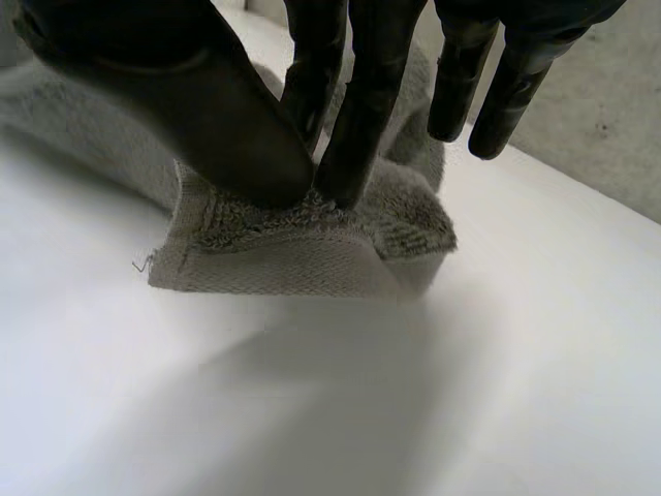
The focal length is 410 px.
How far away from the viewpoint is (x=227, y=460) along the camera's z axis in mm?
189

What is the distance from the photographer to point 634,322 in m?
0.35

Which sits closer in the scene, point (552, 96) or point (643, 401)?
point (643, 401)

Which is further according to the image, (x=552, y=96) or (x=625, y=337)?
(x=552, y=96)

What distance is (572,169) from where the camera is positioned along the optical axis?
1.935ft

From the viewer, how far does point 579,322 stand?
1.080ft

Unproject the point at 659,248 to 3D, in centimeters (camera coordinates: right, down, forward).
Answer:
(38.5, 0.5, 46.6)

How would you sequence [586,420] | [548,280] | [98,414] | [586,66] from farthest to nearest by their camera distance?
[586,66] → [548,280] → [586,420] → [98,414]

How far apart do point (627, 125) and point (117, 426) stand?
0.65 metres

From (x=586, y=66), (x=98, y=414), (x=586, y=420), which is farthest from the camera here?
(x=586, y=66)

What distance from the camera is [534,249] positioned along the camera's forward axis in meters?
0.39

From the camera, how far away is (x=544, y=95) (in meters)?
0.59

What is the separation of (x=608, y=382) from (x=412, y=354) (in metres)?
0.15

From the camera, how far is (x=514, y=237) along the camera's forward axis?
403mm

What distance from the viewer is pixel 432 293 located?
0.31 meters

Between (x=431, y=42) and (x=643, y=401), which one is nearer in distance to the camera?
(x=643, y=401)

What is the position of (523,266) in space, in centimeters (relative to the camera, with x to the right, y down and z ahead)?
(17.8, 1.9, 36.8)

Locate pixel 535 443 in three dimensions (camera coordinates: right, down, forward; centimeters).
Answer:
(12.5, 12.0, 24.2)

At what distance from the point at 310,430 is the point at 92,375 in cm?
11.3

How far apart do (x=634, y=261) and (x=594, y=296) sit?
0.369ft

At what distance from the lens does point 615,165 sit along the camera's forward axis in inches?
21.87

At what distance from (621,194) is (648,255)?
0.15 metres

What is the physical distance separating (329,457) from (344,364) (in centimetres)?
5.3
